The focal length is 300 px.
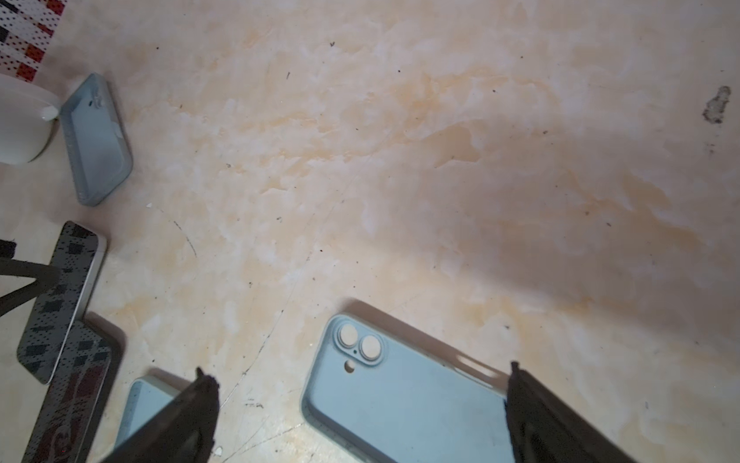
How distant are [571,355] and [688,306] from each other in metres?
0.062

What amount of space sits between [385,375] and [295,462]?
87 mm

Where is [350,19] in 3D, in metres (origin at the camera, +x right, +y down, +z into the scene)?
(-0.018, -0.176, 0.260)

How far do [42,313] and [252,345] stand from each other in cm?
25.8

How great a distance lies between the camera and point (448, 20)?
0.232 meters

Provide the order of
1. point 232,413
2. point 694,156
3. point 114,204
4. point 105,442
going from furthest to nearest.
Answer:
point 114,204 > point 105,442 > point 232,413 > point 694,156

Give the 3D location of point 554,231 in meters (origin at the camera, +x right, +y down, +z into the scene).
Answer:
(0.113, 0.000, 0.184)

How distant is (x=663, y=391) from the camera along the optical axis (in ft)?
0.516

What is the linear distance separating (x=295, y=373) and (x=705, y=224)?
26.1 cm

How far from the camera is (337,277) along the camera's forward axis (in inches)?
8.67

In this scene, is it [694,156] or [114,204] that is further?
[114,204]

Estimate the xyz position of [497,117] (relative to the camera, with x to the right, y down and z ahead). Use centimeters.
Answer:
(8.8, -7.4, 20.7)

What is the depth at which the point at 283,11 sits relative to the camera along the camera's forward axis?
28.5cm

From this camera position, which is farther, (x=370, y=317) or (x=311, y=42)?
(x=311, y=42)

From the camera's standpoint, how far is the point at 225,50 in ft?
0.983

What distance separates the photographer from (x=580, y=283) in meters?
0.176

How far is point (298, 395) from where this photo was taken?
0.699ft

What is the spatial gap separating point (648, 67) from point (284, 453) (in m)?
0.336

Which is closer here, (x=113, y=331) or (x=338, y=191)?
(x=338, y=191)

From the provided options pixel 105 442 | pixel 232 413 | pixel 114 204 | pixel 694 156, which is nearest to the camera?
pixel 694 156

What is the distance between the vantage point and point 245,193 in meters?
0.259

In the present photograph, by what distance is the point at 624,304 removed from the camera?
0.168 m

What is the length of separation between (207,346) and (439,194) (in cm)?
21.9
